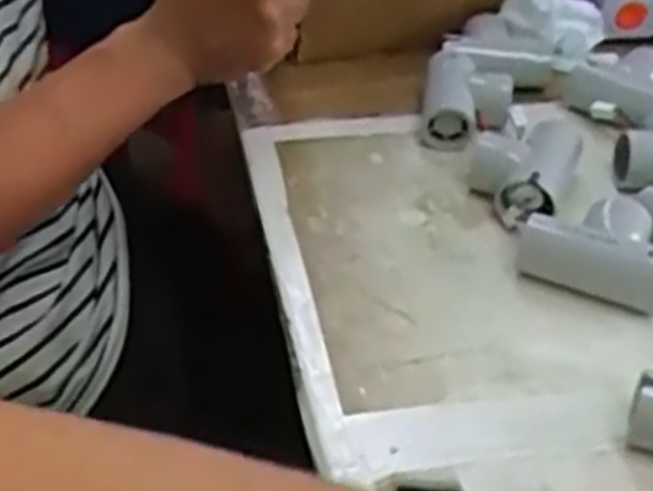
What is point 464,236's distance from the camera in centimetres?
62.1

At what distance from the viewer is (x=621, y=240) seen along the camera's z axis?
0.574 metres

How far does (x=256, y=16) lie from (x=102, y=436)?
37.3cm

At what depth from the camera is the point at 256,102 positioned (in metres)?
0.750

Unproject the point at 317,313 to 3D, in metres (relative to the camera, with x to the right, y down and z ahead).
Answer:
(-0.005, 0.036, 0.561)

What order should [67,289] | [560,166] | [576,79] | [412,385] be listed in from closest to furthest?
[412,385] → [560,166] → [576,79] → [67,289]

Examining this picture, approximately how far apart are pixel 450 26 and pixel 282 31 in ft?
0.549

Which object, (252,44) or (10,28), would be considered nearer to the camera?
(252,44)

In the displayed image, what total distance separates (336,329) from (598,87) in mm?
271

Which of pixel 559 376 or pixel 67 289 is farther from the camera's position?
pixel 67 289

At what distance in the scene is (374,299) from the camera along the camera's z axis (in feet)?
1.886

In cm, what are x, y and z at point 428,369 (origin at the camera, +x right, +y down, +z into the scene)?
(5.0, 6.1, 53.4)

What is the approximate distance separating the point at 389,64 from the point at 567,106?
13.1 cm

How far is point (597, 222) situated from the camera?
58.9cm

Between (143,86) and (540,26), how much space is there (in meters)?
0.284

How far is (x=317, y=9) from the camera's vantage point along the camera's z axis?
0.737 meters

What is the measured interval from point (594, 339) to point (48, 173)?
0.337 meters

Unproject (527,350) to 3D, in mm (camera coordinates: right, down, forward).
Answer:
(99, 52, 542)

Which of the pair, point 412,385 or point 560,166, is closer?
point 412,385

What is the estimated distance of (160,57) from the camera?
63.7 centimetres

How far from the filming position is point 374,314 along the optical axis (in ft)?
1.854

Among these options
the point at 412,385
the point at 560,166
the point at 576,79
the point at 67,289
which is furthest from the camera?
the point at 67,289

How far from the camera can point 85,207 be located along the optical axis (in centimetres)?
83.2
